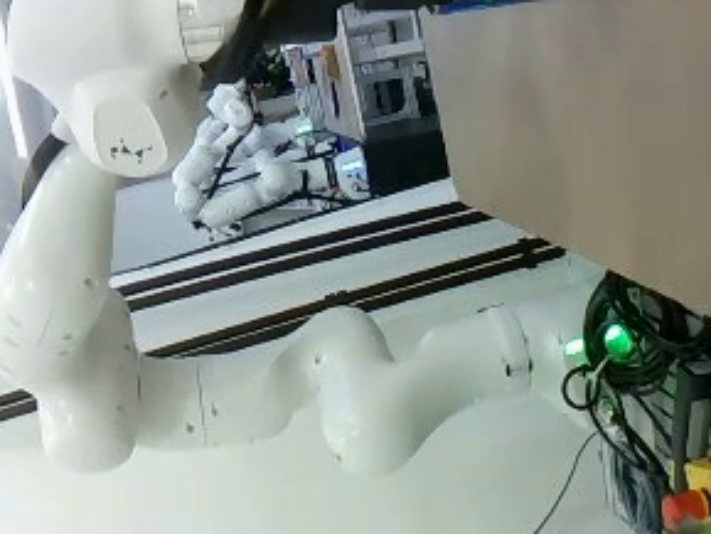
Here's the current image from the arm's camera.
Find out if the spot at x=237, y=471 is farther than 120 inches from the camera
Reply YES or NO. NO
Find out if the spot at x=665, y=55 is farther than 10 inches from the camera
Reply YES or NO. YES
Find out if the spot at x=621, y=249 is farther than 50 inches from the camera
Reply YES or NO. NO
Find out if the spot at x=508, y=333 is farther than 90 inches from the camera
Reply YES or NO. NO
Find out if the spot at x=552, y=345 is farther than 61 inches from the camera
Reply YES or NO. NO
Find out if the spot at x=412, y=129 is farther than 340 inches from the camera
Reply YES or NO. NO
